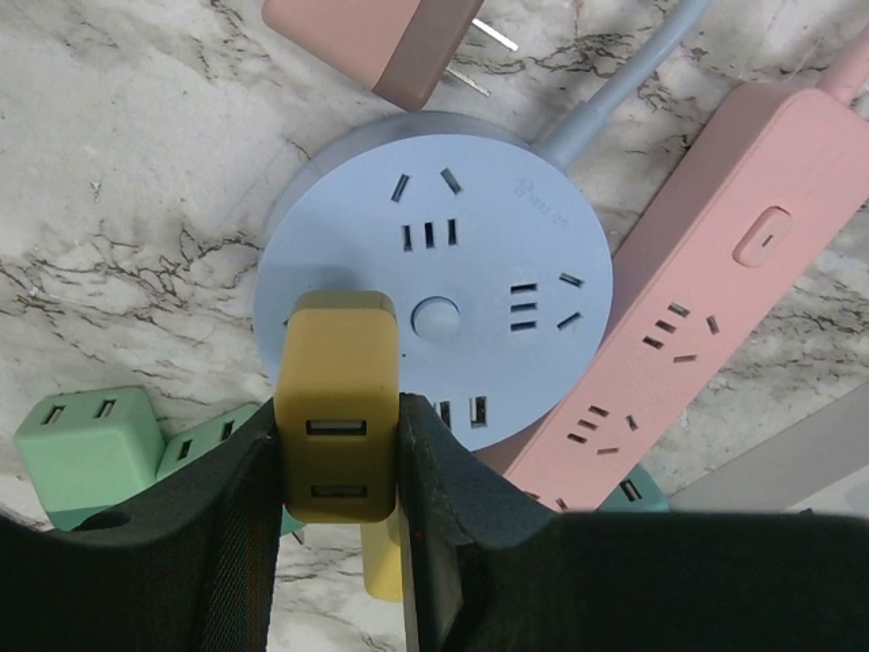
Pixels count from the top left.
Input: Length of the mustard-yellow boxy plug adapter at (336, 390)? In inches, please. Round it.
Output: Roughly 2 inches.
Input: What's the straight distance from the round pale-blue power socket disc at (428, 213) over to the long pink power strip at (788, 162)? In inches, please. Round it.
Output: It's about 4 inches.
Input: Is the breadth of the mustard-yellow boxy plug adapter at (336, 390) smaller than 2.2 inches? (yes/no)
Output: Yes.
